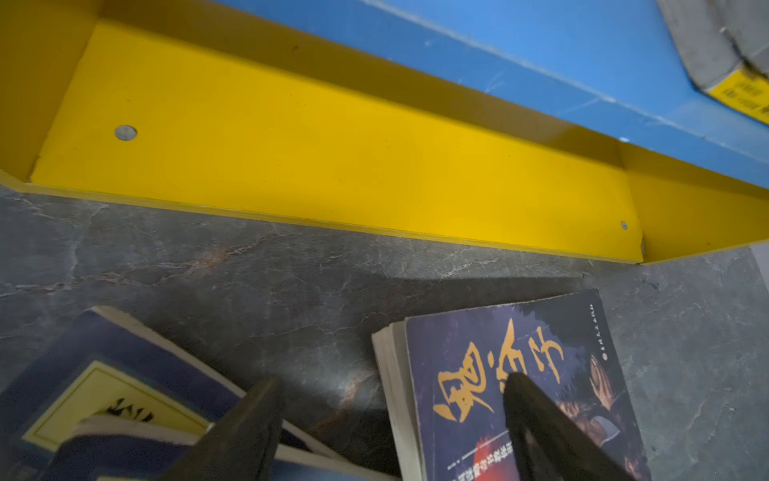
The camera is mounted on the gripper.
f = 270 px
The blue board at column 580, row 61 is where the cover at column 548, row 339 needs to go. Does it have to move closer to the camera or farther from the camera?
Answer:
closer
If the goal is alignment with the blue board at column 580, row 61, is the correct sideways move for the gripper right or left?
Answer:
right
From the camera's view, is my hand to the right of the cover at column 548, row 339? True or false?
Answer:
false
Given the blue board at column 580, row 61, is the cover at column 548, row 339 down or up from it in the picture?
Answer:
down
